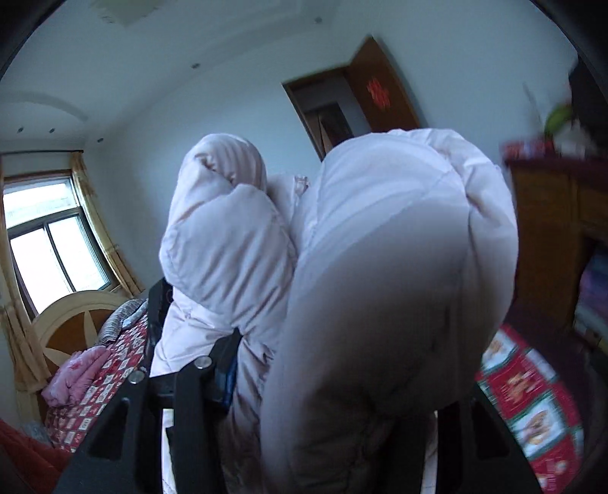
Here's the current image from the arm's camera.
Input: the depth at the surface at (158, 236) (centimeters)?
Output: Around 239 centimeters.
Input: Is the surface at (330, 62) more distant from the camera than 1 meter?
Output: Yep
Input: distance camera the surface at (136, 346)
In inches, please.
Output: 42 inches from the camera.
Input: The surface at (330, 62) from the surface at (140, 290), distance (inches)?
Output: It comes to 129 inches.
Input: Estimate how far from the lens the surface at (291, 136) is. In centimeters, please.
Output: The camera is 220 centimeters from the surface at (291, 136).
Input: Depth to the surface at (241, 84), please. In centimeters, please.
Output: Roughly 198 centimeters.
